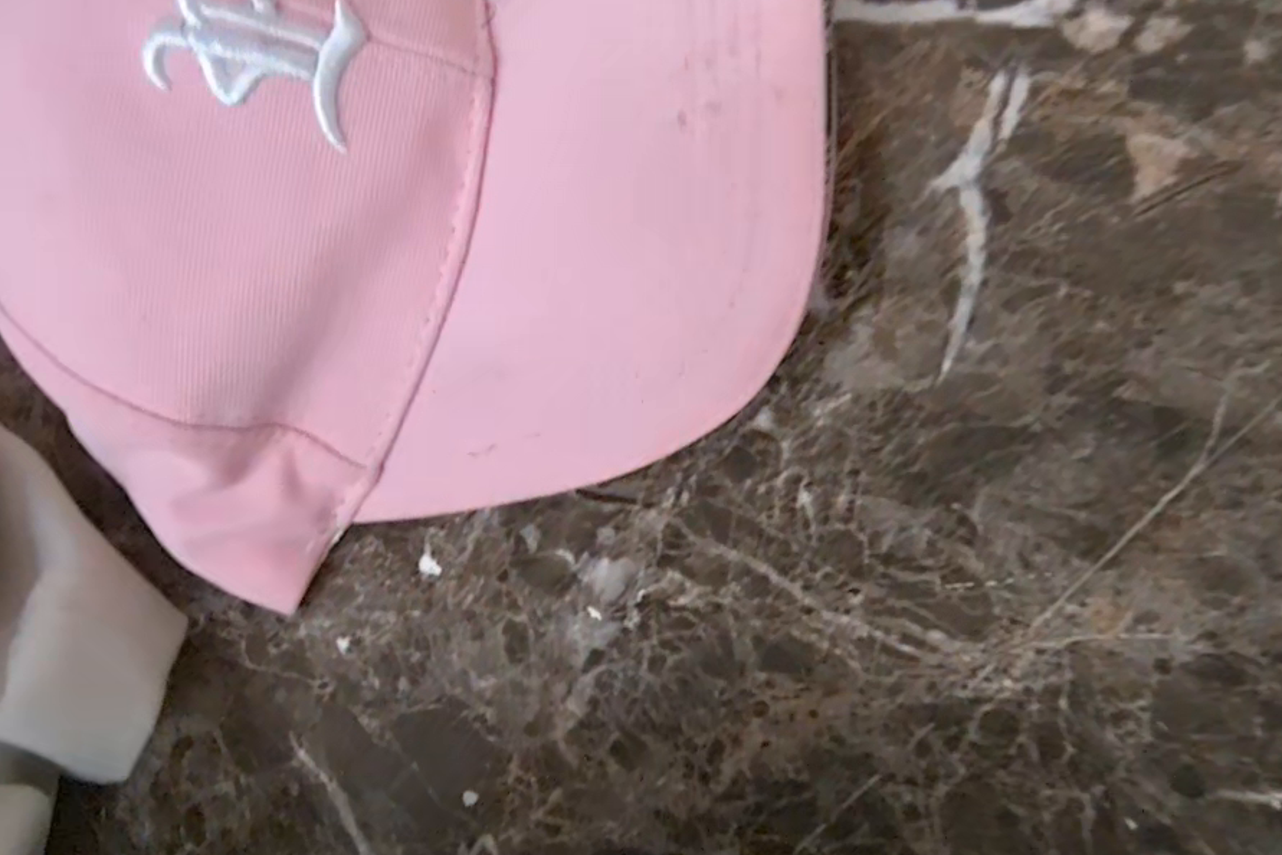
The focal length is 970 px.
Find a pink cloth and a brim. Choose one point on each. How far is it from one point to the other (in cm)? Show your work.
Pink cloth: pixel (394, 189), depth ≈ 21.1 cm
Brim: pixel (633, 285), depth ≈ 21.5 cm
Offset across the image ≈ 5.5 cm
Depth offset = 21.5 − 21.1 = 0.4 cm
Total distance = √(offset across the image² + depth offset²) = √(5.5² + 0.4²) = 5.5 cm
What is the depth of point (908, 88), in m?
0.235
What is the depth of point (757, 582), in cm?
22.3
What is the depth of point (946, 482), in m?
0.214
